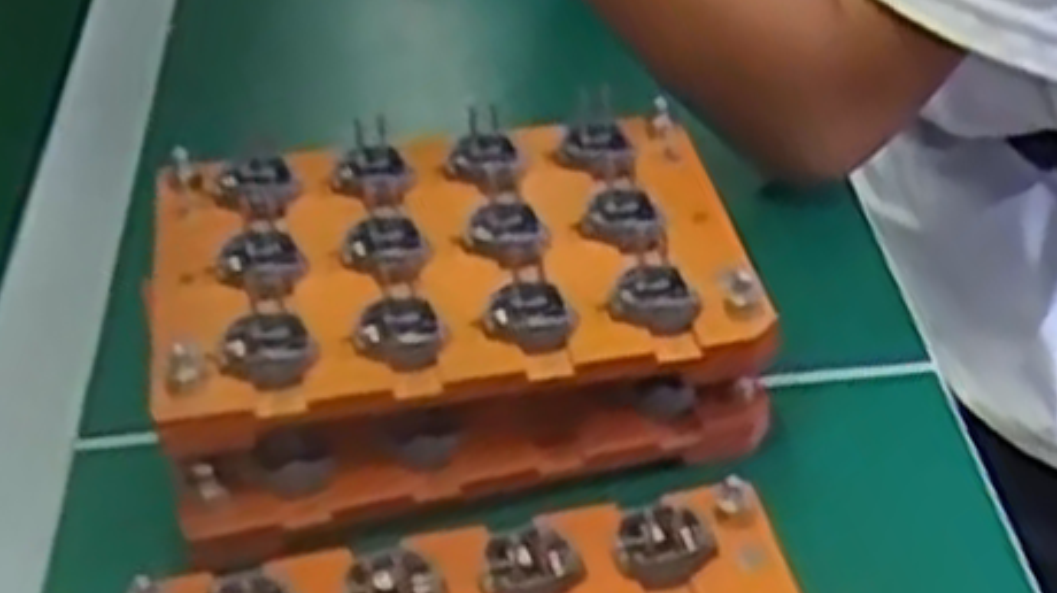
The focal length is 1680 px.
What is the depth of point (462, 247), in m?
0.542
